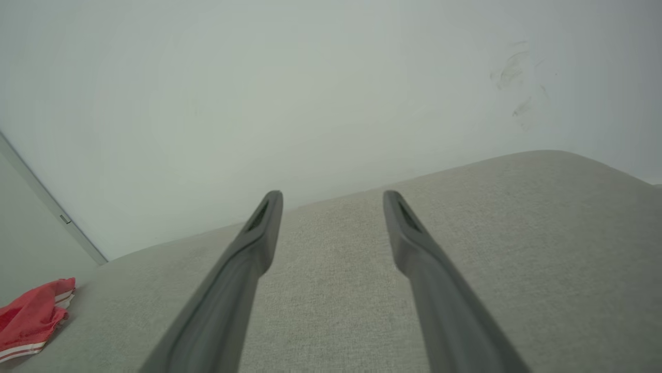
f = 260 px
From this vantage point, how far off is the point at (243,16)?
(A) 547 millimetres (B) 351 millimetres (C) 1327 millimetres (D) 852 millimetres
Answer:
A
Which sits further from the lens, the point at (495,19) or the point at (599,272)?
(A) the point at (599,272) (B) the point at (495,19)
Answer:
B
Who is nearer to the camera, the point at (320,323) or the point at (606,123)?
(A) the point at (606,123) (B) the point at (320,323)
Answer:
B
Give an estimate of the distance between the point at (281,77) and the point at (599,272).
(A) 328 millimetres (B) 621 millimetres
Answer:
B
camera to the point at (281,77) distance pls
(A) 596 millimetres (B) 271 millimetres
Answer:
A
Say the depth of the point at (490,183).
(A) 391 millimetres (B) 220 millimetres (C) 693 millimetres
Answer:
A
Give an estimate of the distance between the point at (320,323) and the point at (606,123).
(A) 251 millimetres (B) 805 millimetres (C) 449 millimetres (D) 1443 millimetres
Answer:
B
